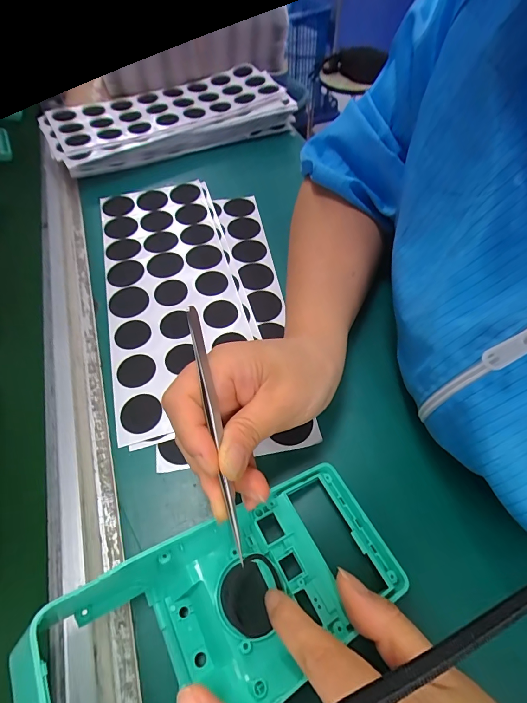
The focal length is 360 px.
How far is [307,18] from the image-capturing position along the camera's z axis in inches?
50.84

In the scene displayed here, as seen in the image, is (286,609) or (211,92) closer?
(286,609)

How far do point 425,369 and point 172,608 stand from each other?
19.5 centimetres

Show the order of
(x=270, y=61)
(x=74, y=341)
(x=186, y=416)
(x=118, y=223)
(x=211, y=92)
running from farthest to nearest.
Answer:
(x=270, y=61) → (x=211, y=92) → (x=118, y=223) → (x=74, y=341) → (x=186, y=416)

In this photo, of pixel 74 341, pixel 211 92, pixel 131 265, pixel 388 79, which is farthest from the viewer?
pixel 211 92

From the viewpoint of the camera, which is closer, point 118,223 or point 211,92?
point 118,223

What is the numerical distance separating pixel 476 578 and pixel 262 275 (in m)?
0.27

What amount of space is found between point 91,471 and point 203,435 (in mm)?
123

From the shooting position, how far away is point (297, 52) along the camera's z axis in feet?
4.32

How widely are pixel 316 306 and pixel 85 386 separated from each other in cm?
18.9

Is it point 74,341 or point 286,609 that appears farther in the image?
point 74,341

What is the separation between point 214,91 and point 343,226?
0.34m

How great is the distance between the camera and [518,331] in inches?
6.56

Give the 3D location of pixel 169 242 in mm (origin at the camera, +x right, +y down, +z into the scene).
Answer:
(-96, -111, 366)

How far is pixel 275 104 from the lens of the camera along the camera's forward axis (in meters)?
0.48

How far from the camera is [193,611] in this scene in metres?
0.19

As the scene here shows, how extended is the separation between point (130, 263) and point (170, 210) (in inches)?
3.64

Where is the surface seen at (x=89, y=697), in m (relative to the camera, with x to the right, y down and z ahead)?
(-0.088, 0.175, 0.182)

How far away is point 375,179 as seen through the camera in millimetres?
279

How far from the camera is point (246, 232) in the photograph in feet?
1.25

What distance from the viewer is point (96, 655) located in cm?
19.2

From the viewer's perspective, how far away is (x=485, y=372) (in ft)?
0.59

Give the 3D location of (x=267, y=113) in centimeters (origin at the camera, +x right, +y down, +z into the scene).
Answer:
(0.6, -31.7, 47.9)
